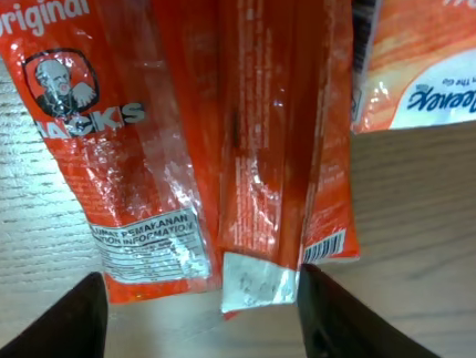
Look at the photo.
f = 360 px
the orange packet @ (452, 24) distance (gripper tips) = 0.100 m
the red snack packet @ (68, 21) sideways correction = Left 0.029 m
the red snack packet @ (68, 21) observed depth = 0.082 m
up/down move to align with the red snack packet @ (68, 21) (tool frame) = Up 0.068 m
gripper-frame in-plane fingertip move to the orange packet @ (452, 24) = Right 0.069 m, then up 0.066 m
